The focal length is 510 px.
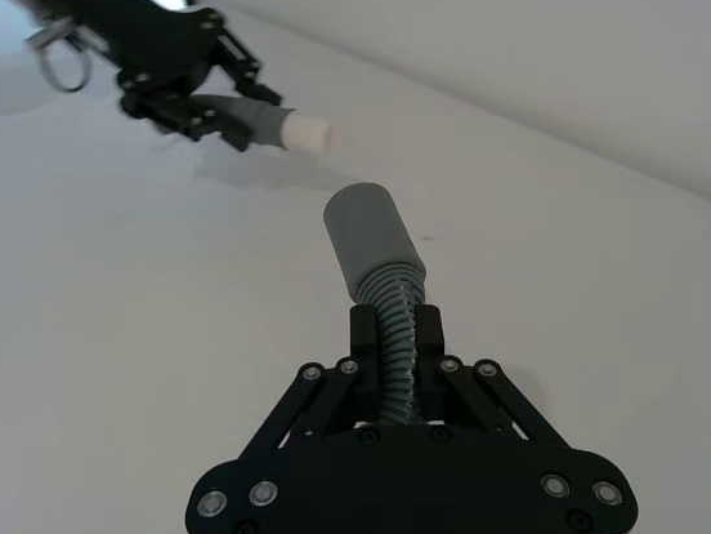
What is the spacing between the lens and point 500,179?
1.290ft

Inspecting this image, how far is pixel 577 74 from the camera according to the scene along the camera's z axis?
392mm

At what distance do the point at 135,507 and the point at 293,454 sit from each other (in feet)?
0.558

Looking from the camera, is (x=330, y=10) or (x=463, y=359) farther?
(x=330, y=10)

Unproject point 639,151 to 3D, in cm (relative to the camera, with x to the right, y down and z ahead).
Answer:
(22.6, -9.2, 39.1)

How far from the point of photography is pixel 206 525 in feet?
0.330

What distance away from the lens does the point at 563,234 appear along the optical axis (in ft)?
1.118

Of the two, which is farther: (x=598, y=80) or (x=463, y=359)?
(x=598, y=80)

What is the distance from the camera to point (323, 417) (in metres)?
0.141

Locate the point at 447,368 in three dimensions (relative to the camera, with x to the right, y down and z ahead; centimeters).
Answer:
(2.8, 3.0, 15.2)

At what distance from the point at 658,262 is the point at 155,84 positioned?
32.4cm

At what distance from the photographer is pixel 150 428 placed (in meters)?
0.269

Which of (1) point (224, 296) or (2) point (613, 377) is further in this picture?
(1) point (224, 296)

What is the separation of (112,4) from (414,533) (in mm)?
333

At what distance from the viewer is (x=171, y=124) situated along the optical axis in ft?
1.016

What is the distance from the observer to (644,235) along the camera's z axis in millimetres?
331

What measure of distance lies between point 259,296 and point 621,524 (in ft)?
0.873

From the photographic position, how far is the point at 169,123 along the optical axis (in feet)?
1.020

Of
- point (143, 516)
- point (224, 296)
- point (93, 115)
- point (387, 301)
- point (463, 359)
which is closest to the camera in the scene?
point (387, 301)

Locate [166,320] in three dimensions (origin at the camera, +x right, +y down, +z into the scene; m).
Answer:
(-0.119, 0.034, 0.325)

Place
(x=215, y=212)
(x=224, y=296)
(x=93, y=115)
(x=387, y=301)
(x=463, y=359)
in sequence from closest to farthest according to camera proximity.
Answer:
(x=387, y=301)
(x=463, y=359)
(x=224, y=296)
(x=215, y=212)
(x=93, y=115)

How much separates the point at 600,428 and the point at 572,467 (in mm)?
157
